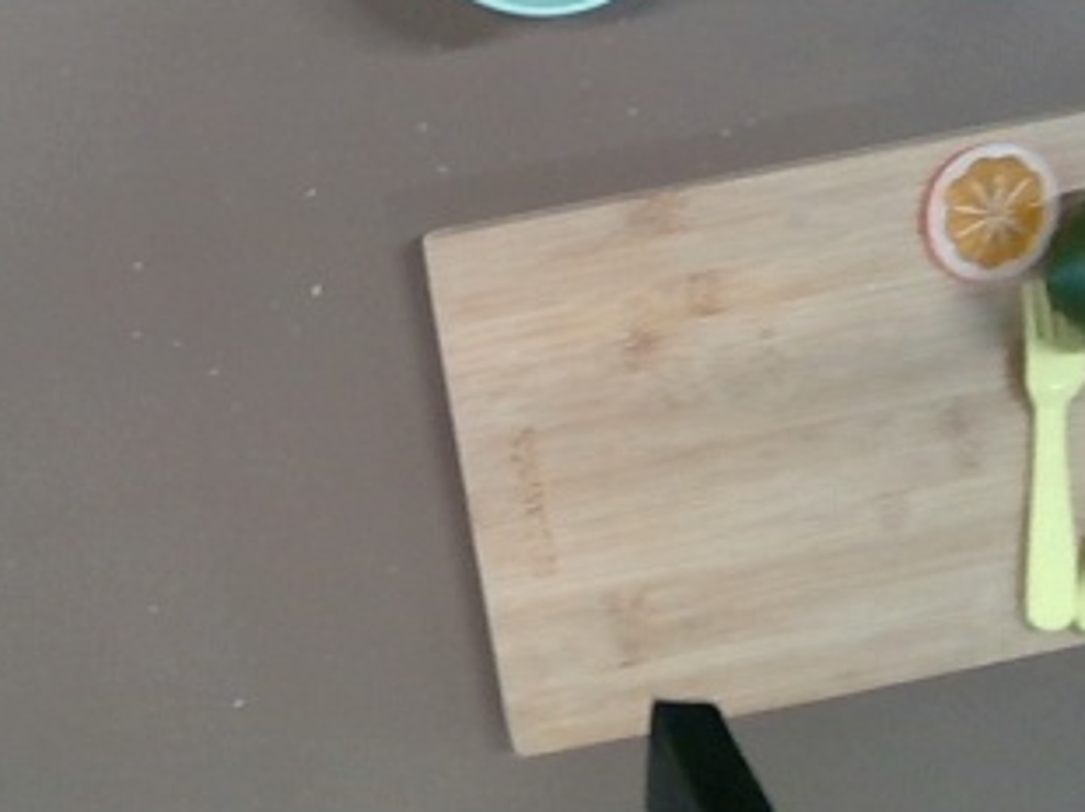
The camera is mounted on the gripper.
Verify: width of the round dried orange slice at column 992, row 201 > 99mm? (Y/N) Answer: N
